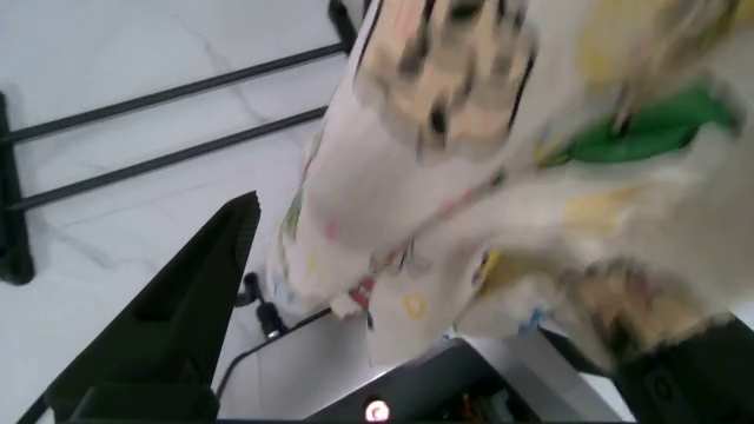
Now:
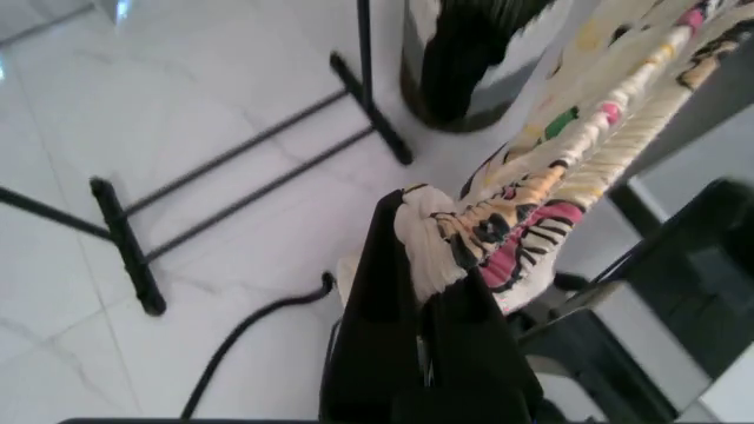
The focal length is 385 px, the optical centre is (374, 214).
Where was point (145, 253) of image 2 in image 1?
[25, 196]
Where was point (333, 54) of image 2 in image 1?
[335, 0]
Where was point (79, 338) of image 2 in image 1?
out of view
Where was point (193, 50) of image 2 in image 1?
out of view
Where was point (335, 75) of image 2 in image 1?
[331, 26]
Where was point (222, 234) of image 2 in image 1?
[136, 192]
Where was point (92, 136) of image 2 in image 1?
out of view
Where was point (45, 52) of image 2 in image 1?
out of view
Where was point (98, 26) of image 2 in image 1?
out of view
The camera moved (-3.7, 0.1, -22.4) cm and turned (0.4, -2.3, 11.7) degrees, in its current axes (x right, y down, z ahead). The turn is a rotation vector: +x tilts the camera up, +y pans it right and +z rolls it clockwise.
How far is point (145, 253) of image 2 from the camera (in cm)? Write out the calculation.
Same point in image 1: (25, 196)
Lens distortion: small
With the camera's turn undone = (25, 196) rotated by (-0.4, 2.3, -11.7) degrees = (56, 266)
Disparity in x = 56 - 145 = -89 px
Pixels from centre = 56 - 374 = -318 px
Depth = (focal length × move right - pixels from centre × move ahead) / disparity = (385 × (-3.7) - (-318) × (-22.4)) / (-89) = (-1424.5 - 7123.2) / (-89) = -8547.7 / (-89) = 96.0 cm
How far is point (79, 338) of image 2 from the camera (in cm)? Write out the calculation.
Same point in image 1: out of view, so can't triangulate
Estimated depth ≈ 88.0 cm
